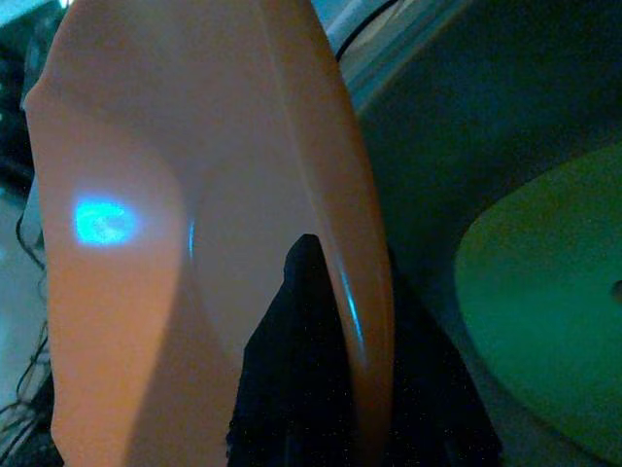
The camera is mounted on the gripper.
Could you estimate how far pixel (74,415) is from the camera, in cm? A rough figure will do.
18 centimetres.
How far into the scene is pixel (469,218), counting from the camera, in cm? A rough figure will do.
36 centimetres.
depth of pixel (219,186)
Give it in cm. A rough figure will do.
17 centimetres.
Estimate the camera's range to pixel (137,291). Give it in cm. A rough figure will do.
19 centimetres.
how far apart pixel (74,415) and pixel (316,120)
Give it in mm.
193 millimetres.
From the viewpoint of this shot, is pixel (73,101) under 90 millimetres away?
Nope.
